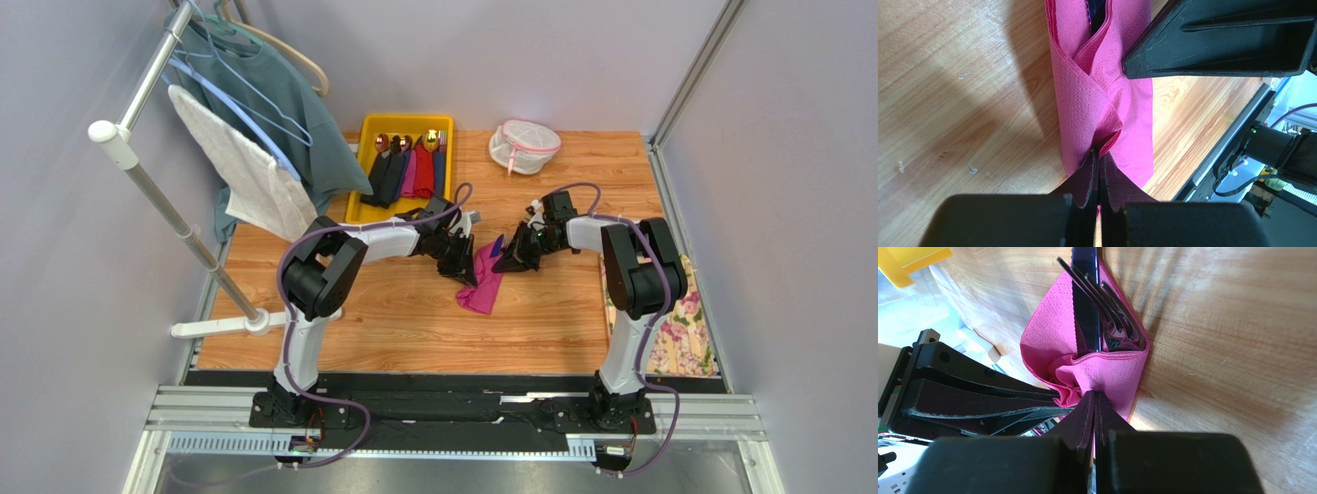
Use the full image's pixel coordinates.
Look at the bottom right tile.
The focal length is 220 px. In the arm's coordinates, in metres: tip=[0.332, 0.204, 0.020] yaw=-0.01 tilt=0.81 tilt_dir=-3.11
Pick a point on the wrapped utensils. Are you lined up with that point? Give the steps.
Wrapped utensils: pixel (1086, 313)
Going straight down, the gripper lands at: (1103, 387)
Error right in the image ~ -0.006 m
Error up in the image ~ 0.063 m
Image right, in the arm's axes = (cos(yaw), sin(yaw)) = (cos(-0.01), sin(-0.01)) = (1.000, -0.010)
Image up, in the arm's axes = (-sin(yaw), cos(yaw)) = (0.010, 1.000)
Move = error right * image right + error up * image up = -0.006 * (1.000, -0.010) + 0.063 * (0.010, 1.000) = (-0.005, 0.063) m
New position = tip + move = (0.332, 0.204) + (-0.005, 0.063) = (0.327, 0.267) m
Length of the move = sqrt((-0.005)**2 + 0.063**2) = 0.063 m
Lined up (within 0.02 m)? 0.063 >= 0.02, so no
